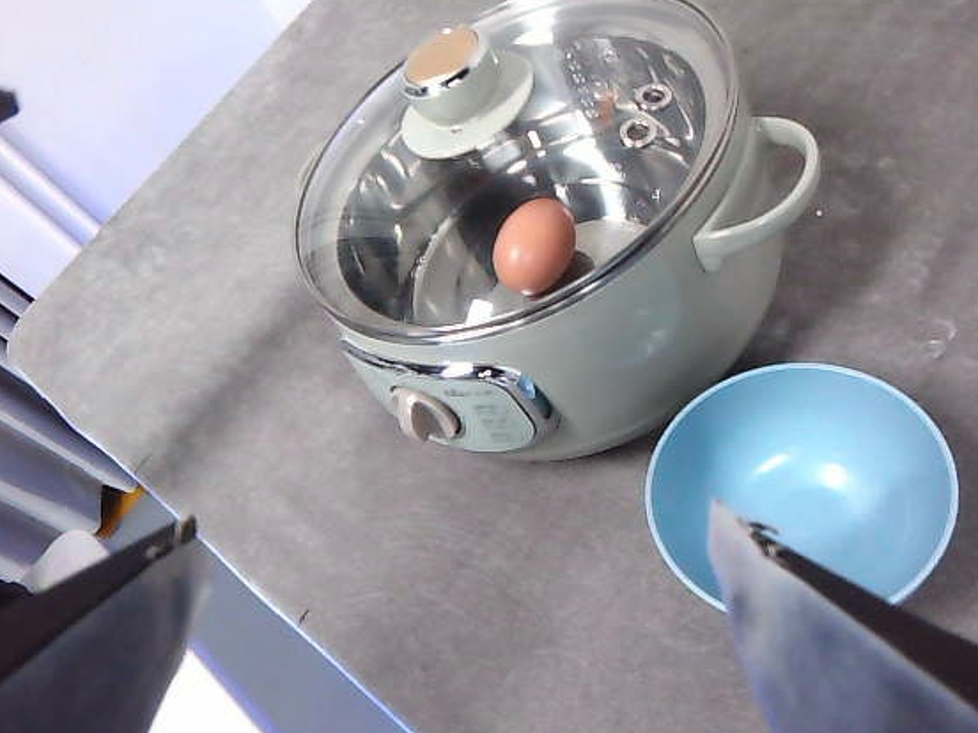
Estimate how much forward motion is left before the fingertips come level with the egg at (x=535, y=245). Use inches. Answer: 12.2 inches
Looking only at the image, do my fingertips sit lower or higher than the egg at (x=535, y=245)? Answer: Lower
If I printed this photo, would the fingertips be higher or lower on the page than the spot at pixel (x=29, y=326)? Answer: Lower
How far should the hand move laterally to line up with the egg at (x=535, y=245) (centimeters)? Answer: Right 3.9 centimeters
